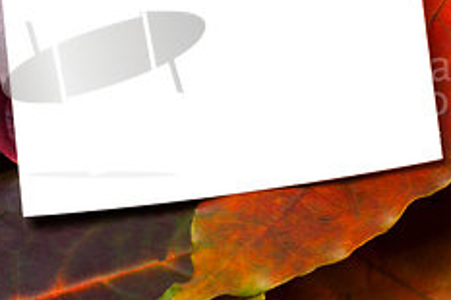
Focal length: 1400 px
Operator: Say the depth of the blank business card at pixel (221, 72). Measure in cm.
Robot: about 29.6 centimeters
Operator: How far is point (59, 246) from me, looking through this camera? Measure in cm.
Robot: about 30.0 centimeters
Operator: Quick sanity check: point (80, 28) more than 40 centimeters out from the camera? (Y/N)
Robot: N
